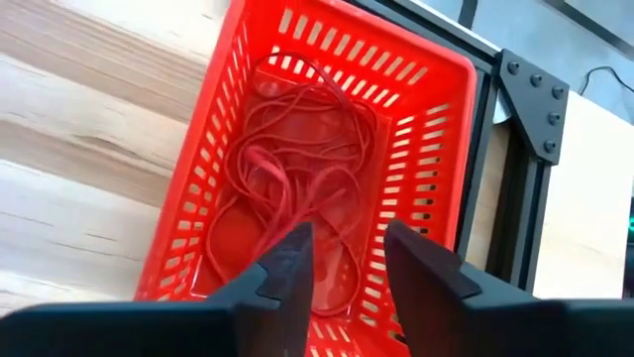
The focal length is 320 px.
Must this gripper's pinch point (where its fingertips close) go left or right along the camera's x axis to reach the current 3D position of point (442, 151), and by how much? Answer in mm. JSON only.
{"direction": "right", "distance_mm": 47}

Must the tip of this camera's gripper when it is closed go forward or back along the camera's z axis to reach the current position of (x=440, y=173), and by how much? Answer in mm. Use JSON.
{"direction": "forward", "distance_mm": 44}

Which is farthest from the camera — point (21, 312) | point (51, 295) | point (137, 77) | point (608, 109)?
point (608, 109)

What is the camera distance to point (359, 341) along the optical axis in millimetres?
159

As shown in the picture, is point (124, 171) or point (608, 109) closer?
point (124, 171)

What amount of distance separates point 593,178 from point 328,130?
0.223 m

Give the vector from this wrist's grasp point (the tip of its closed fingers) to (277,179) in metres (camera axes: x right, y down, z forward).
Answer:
(-0.035, -0.018, 0.063)

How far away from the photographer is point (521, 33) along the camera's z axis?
1.485 meters

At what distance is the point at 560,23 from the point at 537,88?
6.078 feet

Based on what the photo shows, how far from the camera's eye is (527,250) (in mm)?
203

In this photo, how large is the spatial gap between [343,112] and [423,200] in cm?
6.8

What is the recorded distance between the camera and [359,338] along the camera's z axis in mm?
161

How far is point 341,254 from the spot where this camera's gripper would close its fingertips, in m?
0.073

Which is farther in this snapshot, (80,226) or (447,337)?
(80,226)

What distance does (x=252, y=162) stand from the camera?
0.555 feet

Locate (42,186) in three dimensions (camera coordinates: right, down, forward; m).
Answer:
(-0.125, 0.004, 0.142)

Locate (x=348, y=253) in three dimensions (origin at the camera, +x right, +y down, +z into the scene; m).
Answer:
(0.014, 0.042, 0.180)

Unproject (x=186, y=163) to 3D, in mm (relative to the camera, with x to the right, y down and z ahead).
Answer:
(-46, -5, 108)

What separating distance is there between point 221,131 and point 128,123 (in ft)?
0.168

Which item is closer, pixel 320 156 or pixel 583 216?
pixel 320 156

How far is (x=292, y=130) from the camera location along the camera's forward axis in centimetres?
17.8

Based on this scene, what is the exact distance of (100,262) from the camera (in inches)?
5.74

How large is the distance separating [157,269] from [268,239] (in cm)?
6.9

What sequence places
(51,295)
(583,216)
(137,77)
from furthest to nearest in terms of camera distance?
(583,216) → (137,77) → (51,295)

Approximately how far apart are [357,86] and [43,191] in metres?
0.160

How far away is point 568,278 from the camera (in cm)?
23.1

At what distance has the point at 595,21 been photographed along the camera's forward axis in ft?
5.489
